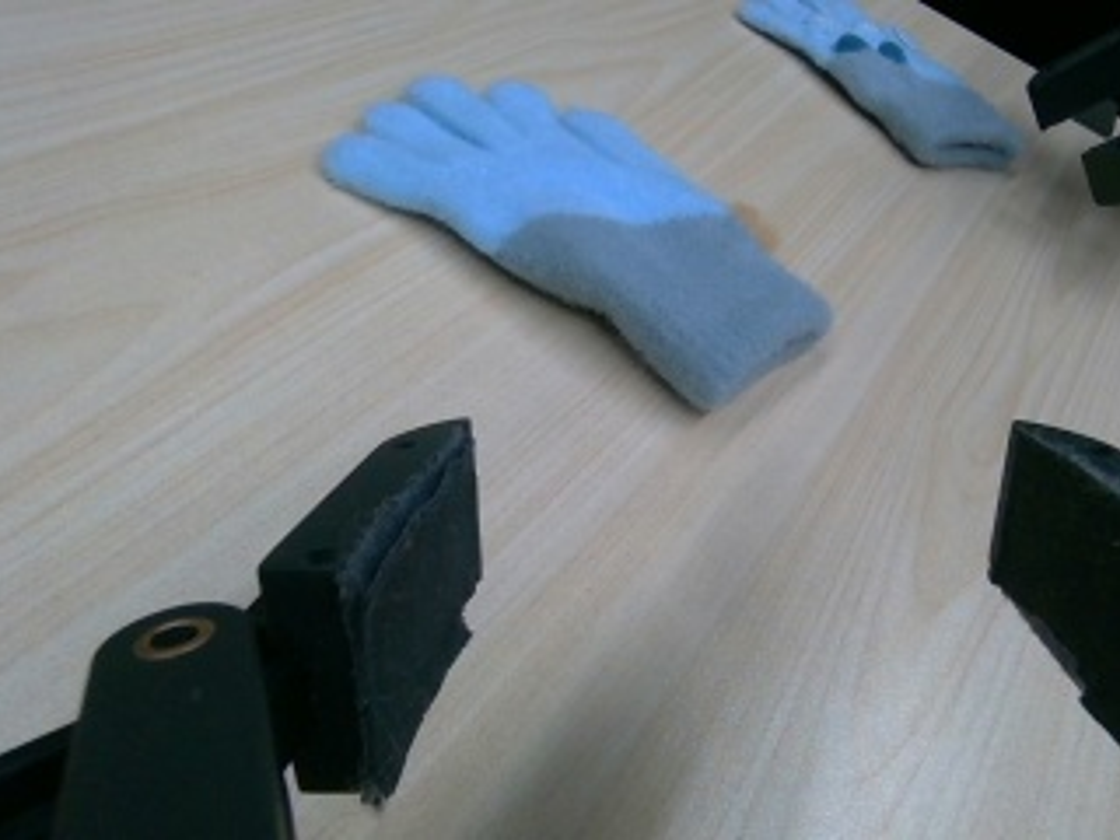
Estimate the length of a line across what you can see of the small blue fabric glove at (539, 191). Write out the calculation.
True size ≈ 13.1 cm
Opposite edges: (396, 103), (798, 350)
Size in the image = √((798 − 396)² + (350 − 103)²) = 472 px
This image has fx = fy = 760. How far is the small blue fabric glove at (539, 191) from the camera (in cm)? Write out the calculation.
Distance = focal length × true size ÷ size in the image = 760 × 13.1 ÷ 472 = 21.1 cm
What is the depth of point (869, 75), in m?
0.304
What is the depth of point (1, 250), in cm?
15.4
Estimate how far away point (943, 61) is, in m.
0.370
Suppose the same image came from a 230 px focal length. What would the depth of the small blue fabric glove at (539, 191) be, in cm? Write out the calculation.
Distance = focal length × true size ÷ size in the image = 230 × 13.1 ÷ 472 = 6.4 cm
